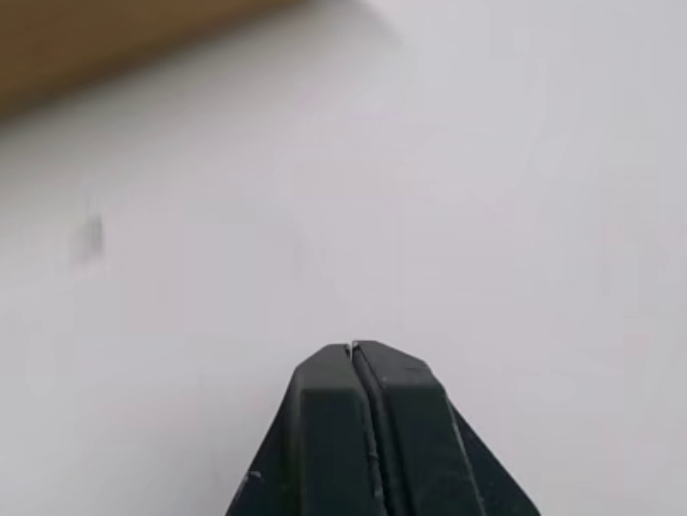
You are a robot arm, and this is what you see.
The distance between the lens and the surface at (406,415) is 6.9 centimetres.
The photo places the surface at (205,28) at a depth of 14.6 centimetres.
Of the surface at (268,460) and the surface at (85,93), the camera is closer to the surface at (268,460).
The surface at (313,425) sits 6.7 centimetres from the camera.
